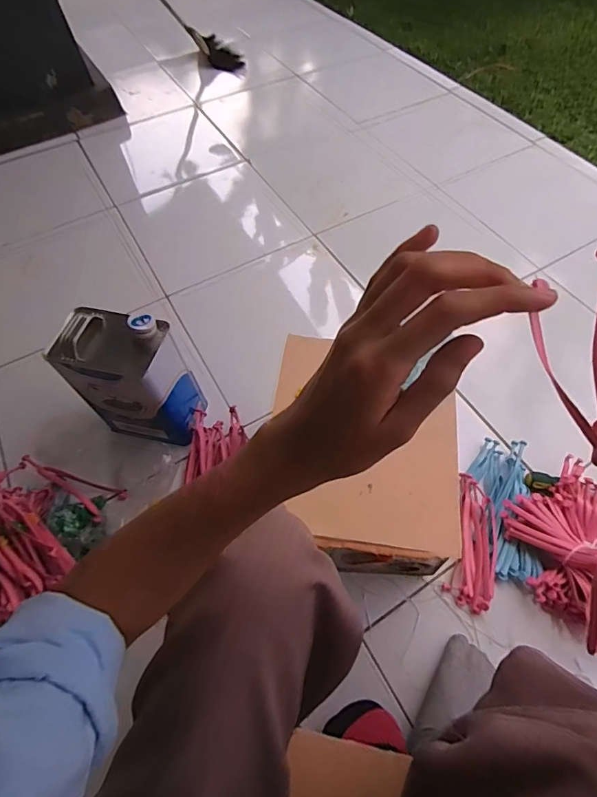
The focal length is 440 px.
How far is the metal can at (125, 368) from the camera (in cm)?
75.0
